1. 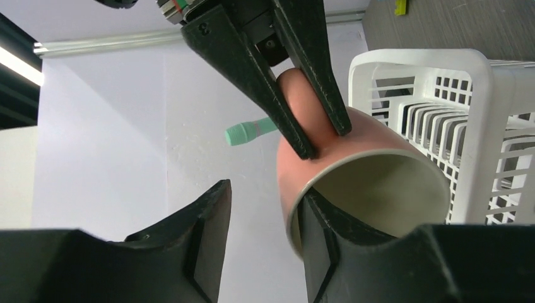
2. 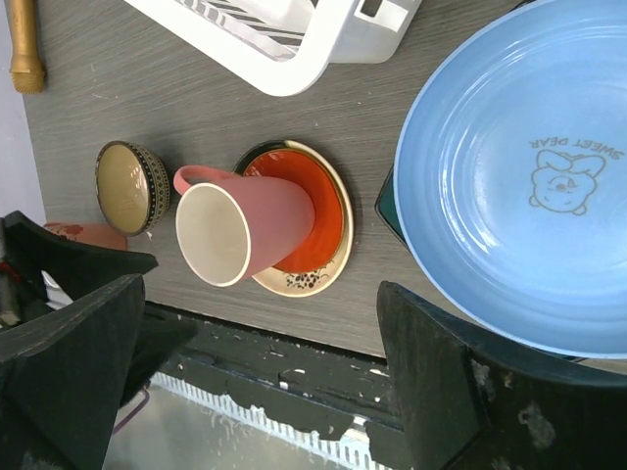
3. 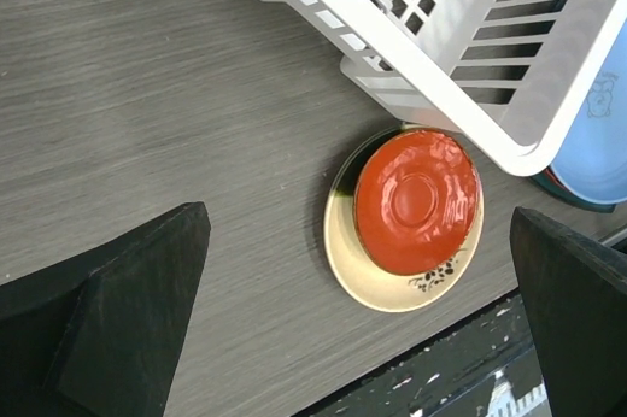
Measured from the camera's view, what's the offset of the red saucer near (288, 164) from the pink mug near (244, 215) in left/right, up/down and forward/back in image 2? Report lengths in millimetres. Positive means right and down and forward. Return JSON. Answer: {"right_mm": 36, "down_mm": -51, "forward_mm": 86}
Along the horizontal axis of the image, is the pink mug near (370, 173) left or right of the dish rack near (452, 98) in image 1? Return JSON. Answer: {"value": "left"}
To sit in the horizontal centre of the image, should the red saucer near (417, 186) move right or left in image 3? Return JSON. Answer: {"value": "left"}
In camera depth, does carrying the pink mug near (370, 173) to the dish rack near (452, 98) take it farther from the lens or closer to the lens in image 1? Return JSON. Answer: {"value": "farther"}
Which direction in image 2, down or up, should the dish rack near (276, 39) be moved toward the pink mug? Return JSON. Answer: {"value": "down"}
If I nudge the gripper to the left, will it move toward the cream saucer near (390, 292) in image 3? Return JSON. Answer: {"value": false}
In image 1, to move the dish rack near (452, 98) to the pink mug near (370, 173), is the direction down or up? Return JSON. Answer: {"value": "down"}
